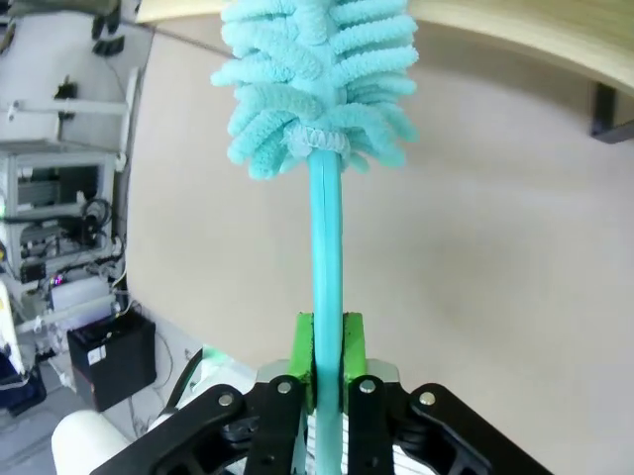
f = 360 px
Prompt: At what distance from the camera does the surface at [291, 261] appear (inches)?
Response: about 16.1 in

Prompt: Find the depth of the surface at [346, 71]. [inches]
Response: about 4.0 in

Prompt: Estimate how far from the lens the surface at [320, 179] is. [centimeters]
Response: about 10.8 cm

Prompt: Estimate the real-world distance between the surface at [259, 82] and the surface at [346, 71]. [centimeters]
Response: about 2.9 cm

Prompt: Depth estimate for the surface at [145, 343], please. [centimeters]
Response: about 182.7 cm

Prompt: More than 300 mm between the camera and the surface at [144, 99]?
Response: yes

